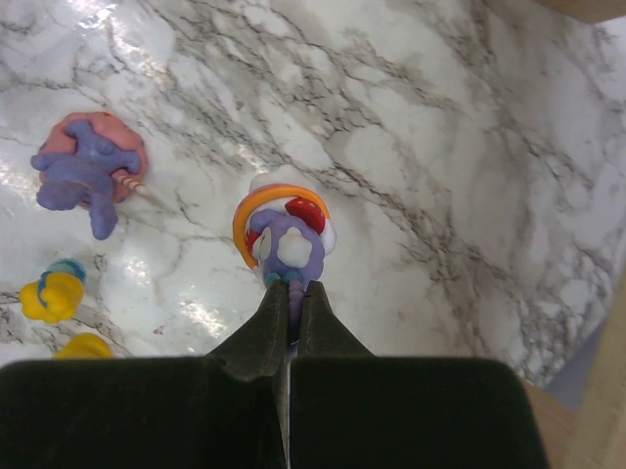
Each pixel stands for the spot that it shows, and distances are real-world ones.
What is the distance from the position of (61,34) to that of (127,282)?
16.9cm

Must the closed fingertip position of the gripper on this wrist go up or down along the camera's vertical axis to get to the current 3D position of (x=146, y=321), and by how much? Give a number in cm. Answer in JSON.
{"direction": "down", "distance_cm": 4.7}

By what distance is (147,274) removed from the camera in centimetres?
28.8

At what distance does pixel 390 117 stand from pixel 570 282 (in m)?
0.319

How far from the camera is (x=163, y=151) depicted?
0.273 meters

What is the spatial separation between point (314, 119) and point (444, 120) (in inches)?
4.93

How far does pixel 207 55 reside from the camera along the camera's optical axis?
0.268 metres

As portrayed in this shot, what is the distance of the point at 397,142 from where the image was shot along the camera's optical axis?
0.335 meters

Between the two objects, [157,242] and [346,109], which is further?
[346,109]

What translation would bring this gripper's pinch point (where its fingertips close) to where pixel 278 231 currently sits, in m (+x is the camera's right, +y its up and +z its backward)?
(-0.009, 0.022, -0.011)

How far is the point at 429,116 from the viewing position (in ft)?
1.115

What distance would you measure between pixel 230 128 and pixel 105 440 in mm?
276

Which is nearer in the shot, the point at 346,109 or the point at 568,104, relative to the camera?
the point at 346,109

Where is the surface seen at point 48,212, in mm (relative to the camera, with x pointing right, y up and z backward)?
(-180, 16, -256)

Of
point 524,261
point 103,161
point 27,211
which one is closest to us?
point 103,161

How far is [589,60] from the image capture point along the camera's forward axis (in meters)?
0.389

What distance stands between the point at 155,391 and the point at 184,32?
284 millimetres

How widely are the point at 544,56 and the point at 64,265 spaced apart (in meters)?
0.452

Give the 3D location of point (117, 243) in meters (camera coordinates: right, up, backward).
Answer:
(-0.143, -0.005, -0.276)

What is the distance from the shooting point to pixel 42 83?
0.239m

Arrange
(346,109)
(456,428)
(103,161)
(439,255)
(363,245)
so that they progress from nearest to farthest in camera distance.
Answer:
(456,428) < (103,161) < (346,109) < (363,245) < (439,255)

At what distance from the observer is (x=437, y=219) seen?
1.209ft

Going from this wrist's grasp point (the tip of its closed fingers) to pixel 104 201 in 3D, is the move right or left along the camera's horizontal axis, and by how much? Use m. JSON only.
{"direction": "left", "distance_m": 0.105}

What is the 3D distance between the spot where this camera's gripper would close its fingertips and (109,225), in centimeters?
11.6

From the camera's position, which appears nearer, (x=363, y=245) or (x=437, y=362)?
(x=437, y=362)

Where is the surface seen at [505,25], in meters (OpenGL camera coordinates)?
(0.173, 0.192, -0.346)

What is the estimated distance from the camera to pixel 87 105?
0.820ft
